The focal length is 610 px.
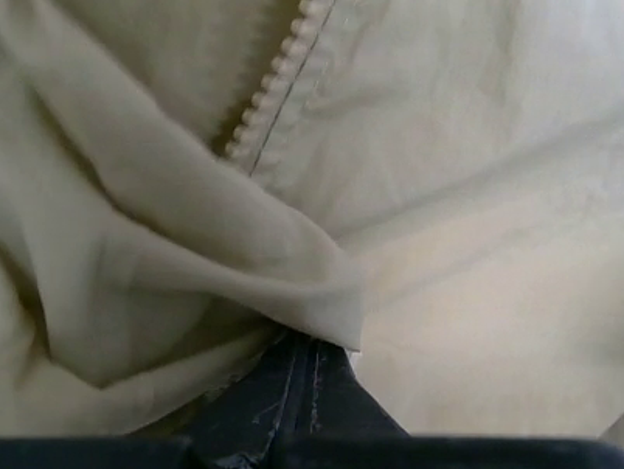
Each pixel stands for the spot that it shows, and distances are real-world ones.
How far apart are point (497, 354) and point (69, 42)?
14.1cm

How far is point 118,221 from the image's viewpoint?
11.2 cm

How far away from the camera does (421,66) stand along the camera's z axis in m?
0.129

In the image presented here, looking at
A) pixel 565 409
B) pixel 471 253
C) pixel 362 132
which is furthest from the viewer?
pixel 565 409

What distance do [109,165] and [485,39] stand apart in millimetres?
82

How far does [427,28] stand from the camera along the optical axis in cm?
12.6

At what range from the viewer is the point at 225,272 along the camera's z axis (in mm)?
119

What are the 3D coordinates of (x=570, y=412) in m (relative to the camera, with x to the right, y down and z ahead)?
(0.086, 0.059, 0.197)

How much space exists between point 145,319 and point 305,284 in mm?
32

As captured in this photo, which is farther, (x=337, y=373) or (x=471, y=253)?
(x=471, y=253)

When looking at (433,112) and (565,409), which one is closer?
(433,112)

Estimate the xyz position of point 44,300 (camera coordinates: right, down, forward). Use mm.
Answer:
(-49, 12, 113)

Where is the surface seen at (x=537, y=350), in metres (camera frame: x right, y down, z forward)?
(0.071, 0.036, 0.187)

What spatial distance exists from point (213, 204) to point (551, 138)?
0.089 metres

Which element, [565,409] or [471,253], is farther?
[565,409]

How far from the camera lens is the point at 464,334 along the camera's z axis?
17.4 centimetres

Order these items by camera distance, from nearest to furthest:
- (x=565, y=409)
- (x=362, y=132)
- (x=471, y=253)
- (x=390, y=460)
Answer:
1. (x=390, y=460)
2. (x=362, y=132)
3. (x=471, y=253)
4. (x=565, y=409)

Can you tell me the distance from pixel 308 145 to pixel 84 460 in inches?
3.85

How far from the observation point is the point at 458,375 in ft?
0.577

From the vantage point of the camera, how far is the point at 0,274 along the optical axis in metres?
0.112

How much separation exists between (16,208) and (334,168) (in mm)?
62

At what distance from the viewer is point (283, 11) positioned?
0.114 metres

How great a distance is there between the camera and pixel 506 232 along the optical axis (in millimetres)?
166
